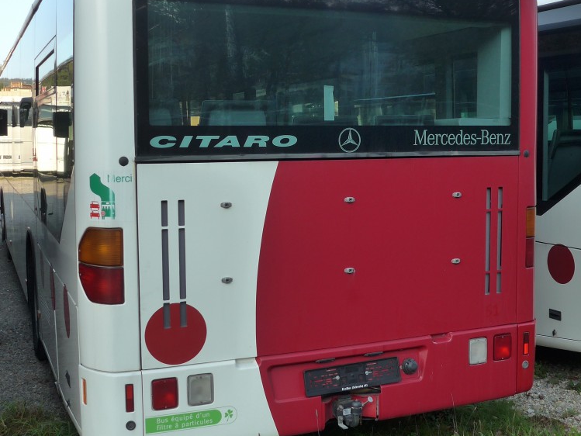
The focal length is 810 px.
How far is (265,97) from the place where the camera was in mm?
3891

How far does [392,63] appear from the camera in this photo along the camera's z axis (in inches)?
164

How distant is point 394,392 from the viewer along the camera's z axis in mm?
4291

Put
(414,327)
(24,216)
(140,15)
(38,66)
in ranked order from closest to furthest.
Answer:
(140,15), (414,327), (38,66), (24,216)

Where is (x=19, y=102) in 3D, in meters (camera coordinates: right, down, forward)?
(-2.36, -1.02, 7.17)

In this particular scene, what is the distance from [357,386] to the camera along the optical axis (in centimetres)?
419

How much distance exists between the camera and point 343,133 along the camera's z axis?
4.05 meters

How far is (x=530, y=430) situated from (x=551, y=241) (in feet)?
6.36

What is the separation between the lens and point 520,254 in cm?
458

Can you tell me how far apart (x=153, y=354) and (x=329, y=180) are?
118 centimetres

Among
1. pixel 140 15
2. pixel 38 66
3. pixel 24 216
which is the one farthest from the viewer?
pixel 24 216

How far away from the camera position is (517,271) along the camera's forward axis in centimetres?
458

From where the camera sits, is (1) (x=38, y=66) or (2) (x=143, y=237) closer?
(2) (x=143, y=237)

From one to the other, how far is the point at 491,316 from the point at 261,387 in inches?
55.0

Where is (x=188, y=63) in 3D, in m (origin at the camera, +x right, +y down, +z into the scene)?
(-0.47, -0.71, 3.74)

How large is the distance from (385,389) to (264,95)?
65.1 inches

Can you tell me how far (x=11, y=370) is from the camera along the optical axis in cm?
647

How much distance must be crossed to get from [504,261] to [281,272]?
1358 mm

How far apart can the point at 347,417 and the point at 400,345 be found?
47cm

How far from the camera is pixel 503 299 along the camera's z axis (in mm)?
4552

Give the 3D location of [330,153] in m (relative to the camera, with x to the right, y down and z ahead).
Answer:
(0.20, -0.32, 4.03)

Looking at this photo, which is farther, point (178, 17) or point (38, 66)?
point (38, 66)

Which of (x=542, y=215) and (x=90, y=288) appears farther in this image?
(x=542, y=215)
